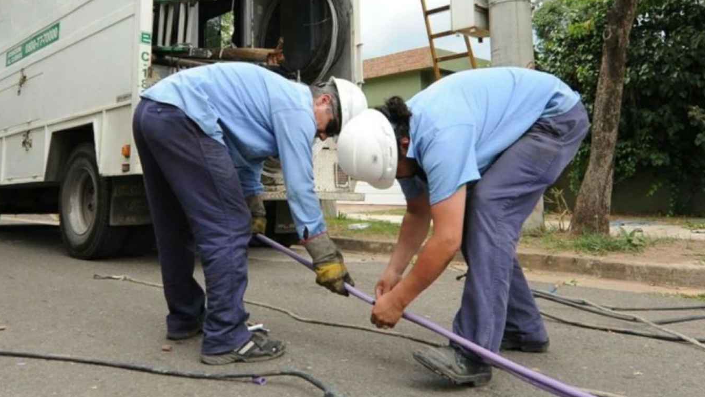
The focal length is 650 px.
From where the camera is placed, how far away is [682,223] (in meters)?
9.88

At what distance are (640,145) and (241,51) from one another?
331 inches

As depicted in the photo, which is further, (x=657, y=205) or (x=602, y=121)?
(x=657, y=205)

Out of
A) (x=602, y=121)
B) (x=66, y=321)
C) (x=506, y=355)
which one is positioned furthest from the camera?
(x=602, y=121)

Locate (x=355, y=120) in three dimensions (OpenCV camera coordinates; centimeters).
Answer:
(1, -31, 256)

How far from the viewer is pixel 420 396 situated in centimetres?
245

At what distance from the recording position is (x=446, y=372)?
2.47 m

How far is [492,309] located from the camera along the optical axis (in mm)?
2530

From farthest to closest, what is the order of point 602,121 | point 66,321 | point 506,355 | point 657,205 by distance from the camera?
1. point 657,205
2. point 602,121
3. point 66,321
4. point 506,355

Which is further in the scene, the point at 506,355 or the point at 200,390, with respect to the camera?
the point at 506,355

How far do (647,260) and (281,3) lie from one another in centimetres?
471

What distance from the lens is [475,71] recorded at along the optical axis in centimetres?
271

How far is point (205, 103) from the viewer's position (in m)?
2.81

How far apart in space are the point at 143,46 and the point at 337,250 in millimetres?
3170

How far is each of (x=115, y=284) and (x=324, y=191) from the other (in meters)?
1.97

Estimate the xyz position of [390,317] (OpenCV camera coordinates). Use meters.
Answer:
(0.15, 0.46, 2.55)

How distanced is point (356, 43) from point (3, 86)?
173 inches

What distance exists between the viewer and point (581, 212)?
661 centimetres

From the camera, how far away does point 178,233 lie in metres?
3.13

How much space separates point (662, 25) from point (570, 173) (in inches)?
123

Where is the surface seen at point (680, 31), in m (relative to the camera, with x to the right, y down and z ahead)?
(5.70, -2.90, 11.33)

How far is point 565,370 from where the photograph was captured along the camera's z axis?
2839 mm

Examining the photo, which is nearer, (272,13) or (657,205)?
(272,13)
